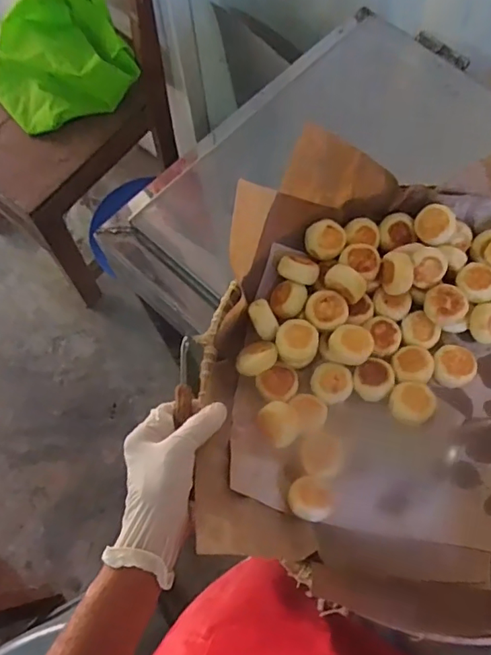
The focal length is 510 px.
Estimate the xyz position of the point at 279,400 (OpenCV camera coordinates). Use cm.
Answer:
(3.2, 6.9, 48.1)

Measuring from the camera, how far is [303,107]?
2.297ft

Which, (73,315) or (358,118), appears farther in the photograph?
(73,315)

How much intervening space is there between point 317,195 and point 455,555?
1.201ft

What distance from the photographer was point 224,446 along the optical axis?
45.4cm

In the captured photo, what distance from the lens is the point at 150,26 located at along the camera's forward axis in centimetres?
105.6

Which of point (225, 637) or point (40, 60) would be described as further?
point (40, 60)

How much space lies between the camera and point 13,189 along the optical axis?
1.064m

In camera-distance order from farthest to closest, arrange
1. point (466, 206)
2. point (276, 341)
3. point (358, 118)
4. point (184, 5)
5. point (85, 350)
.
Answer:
1. point (85, 350)
2. point (184, 5)
3. point (358, 118)
4. point (466, 206)
5. point (276, 341)

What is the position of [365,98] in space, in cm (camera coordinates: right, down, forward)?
(17.1, -32.2, 74.4)

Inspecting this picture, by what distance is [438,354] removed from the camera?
1.632 ft

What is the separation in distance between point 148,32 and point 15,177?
0.390 meters

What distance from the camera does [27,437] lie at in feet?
4.382

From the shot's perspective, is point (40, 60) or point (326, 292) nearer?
point (326, 292)

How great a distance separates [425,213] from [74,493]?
3.704 feet

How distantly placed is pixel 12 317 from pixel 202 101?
2.413 ft

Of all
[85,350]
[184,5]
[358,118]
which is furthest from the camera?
[85,350]

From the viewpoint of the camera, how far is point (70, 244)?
1.249 m

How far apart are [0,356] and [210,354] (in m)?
1.083

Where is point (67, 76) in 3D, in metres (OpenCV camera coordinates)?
(-0.356, -0.502, 1.099)

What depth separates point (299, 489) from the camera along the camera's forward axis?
1.494 feet

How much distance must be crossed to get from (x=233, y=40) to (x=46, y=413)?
38.75 inches

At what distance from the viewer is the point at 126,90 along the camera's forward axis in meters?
1.130
